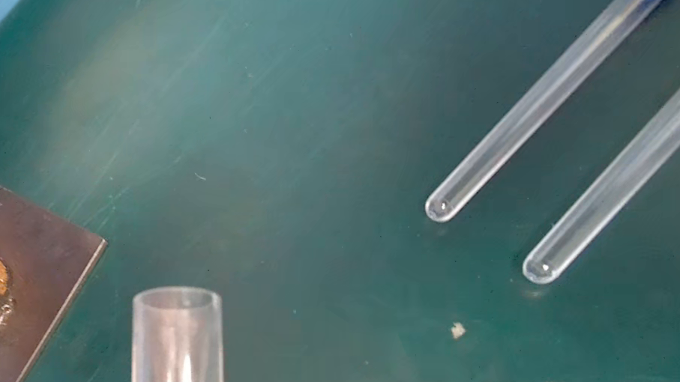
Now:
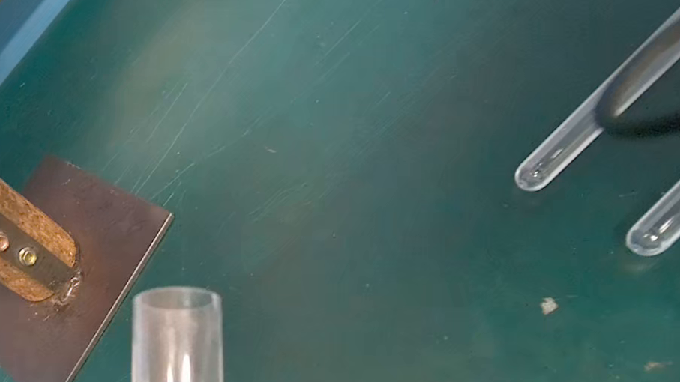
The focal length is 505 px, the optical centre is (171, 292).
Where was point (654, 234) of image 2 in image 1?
[546, 263]
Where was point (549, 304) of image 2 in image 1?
[458, 329]
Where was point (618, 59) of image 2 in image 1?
[512, 100]
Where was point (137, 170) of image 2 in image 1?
[71, 195]
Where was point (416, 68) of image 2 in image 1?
[337, 102]
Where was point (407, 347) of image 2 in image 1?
[332, 372]
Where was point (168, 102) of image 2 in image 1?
[102, 126]
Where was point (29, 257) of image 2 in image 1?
out of view
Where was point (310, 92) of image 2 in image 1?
[239, 121]
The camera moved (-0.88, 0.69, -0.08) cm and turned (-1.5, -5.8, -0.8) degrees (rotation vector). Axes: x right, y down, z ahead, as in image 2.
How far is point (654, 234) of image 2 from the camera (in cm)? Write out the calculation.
Same point in image 1: (546, 263)
Lens distortion: small
Without the rotation = (546, 263) rotated by (1.5, 5.8, 0.8) degrees = (633, 253)
Parallax in x = 633 - 654 = -21 px
Pixels from centre = 633 - 171 = 462 px
Depth = (focal length * move right - pixels from centre * move ahead) / parallax = (505 * (-0.88) - 462 * (-0.08)) / (-21) = (-444.4 - (-36.96)) / (-21) = -407.44 / (-21) = 19.4 cm
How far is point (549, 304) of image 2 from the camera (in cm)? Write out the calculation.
Same point in image 1: (458, 329)
Lens distortion: small
Without the rotation = (458, 329) rotated by (1.5, 5.8, 0.8) degrees = (529, 322)
Parallax in x = 529 - 549 = -20 px
Pixels from centre = 529 - 171 = 358 px
Depth = (focal length * move right - pixels from centre * move ahead) / parallax = (505 * (-0.88) - 358 * (-0.08)) / (-20) = (-444.4 - (-28.64)) / (-20) = -415.76 / (-20) = 20.8 cm
